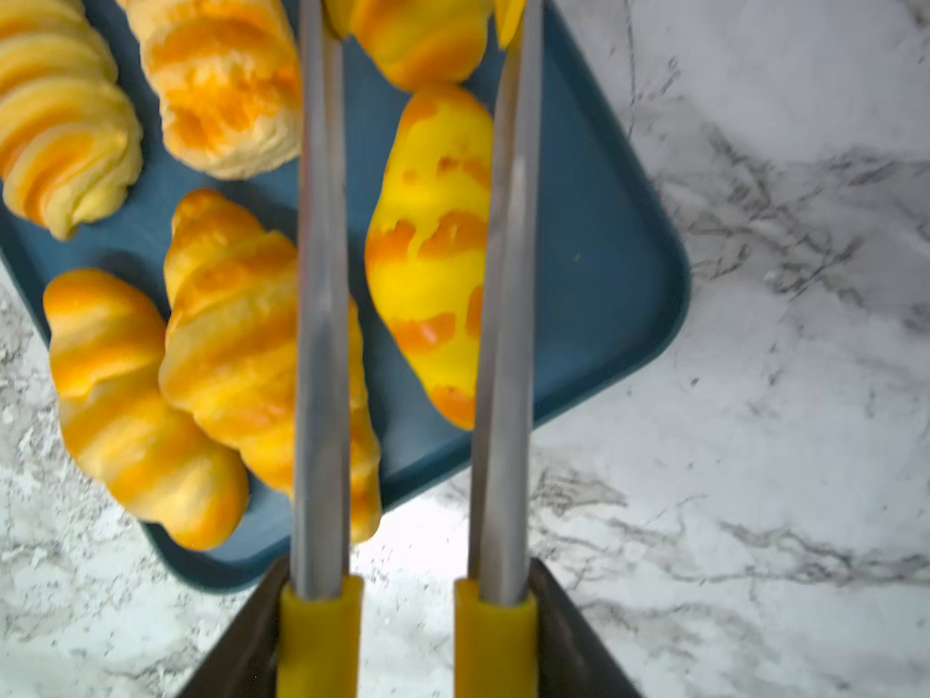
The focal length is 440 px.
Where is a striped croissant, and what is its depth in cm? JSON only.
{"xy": [138, 444], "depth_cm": 18.1}
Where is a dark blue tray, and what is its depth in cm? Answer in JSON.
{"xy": [611, 294], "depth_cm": 19.4}
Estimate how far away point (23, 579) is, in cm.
23.7
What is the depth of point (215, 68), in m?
0.163
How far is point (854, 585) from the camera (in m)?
0.189
